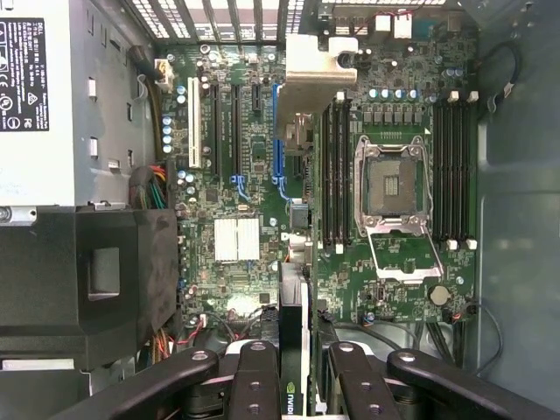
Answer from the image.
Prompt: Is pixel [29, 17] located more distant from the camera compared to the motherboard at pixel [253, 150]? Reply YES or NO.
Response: NO.

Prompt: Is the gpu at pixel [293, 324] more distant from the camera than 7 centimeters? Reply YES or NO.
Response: YES.

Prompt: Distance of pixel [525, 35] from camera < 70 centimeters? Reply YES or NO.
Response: YES.

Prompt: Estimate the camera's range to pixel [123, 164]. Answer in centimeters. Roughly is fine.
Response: That's 27 centimeters.

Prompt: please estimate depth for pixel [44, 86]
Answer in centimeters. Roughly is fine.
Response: About 20 centimeters.

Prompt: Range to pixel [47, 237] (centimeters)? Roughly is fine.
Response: That's 20 centimeters.

